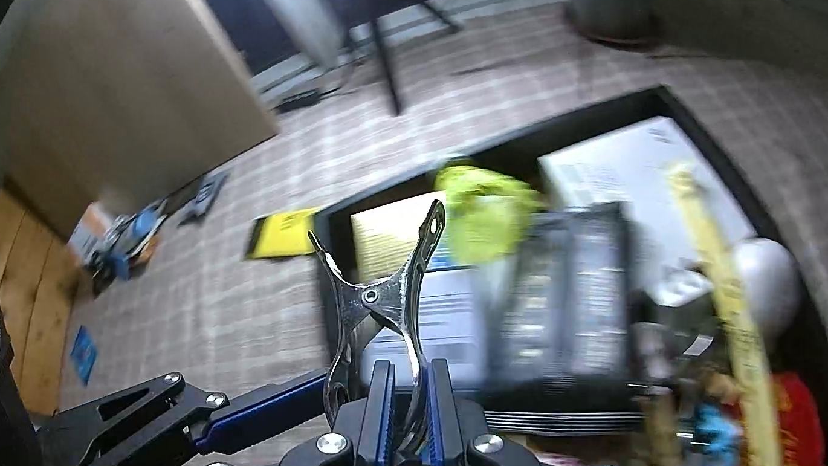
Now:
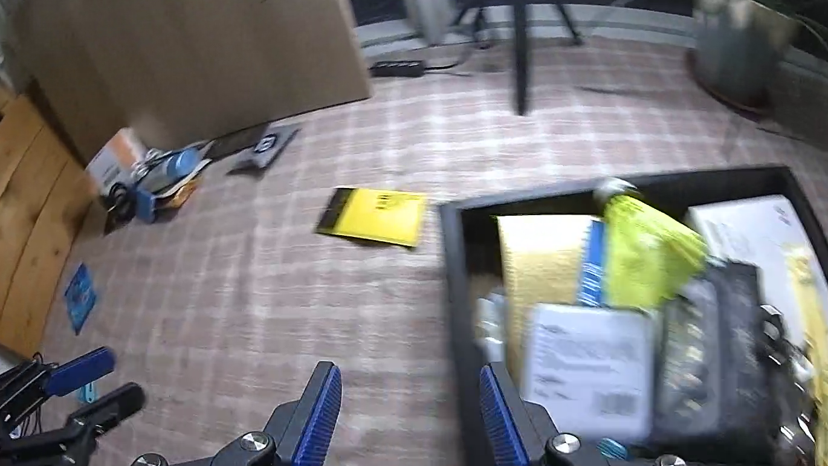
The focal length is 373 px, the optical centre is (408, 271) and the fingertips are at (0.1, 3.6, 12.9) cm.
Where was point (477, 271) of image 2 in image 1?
[349, 262]
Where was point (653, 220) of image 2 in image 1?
[473, 182]
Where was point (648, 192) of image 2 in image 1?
[487, 155]
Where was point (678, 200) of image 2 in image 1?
[526, 153]
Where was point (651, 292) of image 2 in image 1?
[492, 249]
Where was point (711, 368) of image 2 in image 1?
[553, 314]
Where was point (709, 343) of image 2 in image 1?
[554, 290]
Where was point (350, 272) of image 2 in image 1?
[268, 286]
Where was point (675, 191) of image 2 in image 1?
[520, 145]
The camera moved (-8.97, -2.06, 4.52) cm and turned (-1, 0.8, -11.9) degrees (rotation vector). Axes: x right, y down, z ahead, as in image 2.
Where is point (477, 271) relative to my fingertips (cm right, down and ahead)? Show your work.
In image 1: (349, 262)
Lens distortion: small
Without the rotation = (349, 262) rotated by (1, -0.8, 11.9) degrees = (347, 243)
Shift in x = 347 - 477 = -130 px
Pixels from centre = 347 - 408 = -61 px
Depth = (focal length * move right - pixels from centre * move ahead) / shift = (373 * (-8.97) - (-61) * 4.52) / (-130) = (-3345.81 - (-275.72)) / (-130) = -3070.09 / (-130) = 23.6 cm
Right of the camera = (x - centre x) * depth / focal length = (477 - 408) * 23.6 / 373 = 4.4 cm
Down from the camera = (y - centre y) * depth / focal length = (271 - 271) * 23.6 / 373 = 0.0 cm
Offset = (right, down, depth) - fingertips = (4.4, 0.0, 23.6) - (0.1, 3.6, 12.9) = (4.3, -3.6, 10.7) cm
If I closed now, would that point be between the fingertips? no
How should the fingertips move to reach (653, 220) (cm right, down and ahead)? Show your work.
In image 1: (473, 182)
Lens distortion: too large to triangulate
Depth ≈ 17.7 cm
Right of the camera ≈ 13.9 cm
Down from the camera ≈ -2.9 cm
Offset = (right, down, depth) - fingertips = (13.9, -2.9, 17.7) - (0.1, 3.6, 12.9) = (13.8, -6.5, 4.8) cm
If I closed now, would that point be between the fingertips? no
